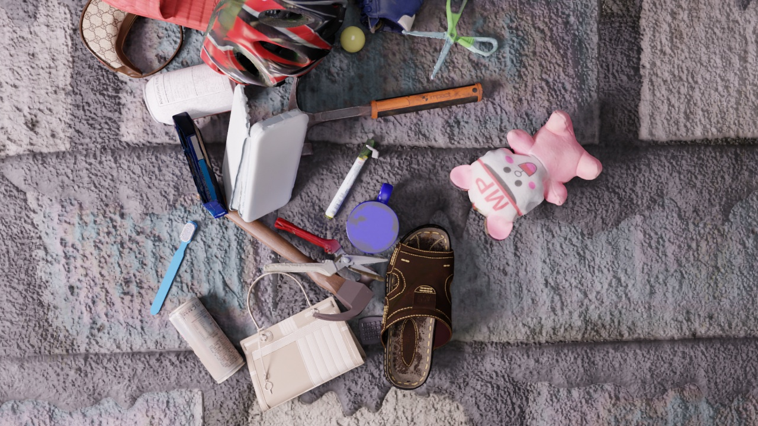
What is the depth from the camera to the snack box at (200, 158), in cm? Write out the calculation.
Edges: (181, 113), (219, 218)
Actual size parallel to the image plane ≈ 17.1 cm
Size in pixels = √((219 - 181)² + (218 - 113)²) = 112 px
Focal length ≈ 540 px
Depth = focal length × actual size / size in pixels = 540 × 17.1 / 112 = 82.4 cm
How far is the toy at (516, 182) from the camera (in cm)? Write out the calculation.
Edges: (474, 209), (576, 140)
Actual size parallel to the image plane ≈ 19.6 cm
Size in pixels = √((576 - 474)² + (209 - 140)²) = 123 px
Depth = focal length × actual size / size in pixels = 540 × 19.6 / 123 = 86.0 cm
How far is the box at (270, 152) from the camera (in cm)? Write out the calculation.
Edges: (237, 85), (251, 221)
Actual size parallel to the image plane ≈ 20.2 cm
Size in pixels = √((251 - 237)² + (221 - 85)²) = 137 px
Depth = focal length × actual size / size in pixels = 540 × 20.2 / 137 = 79.6 cm
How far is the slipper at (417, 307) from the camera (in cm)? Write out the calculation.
Edges: (420, 226), (414, 389)
Actual size parallel to the image plane ≈ 25.8 cm
Size in pixels = √((420 - 414)² + (389 - 226)²) = 163 px
Depth = focal length × actual size / size in pixels = 540 × 25.8 / 163 = 85.5 cm
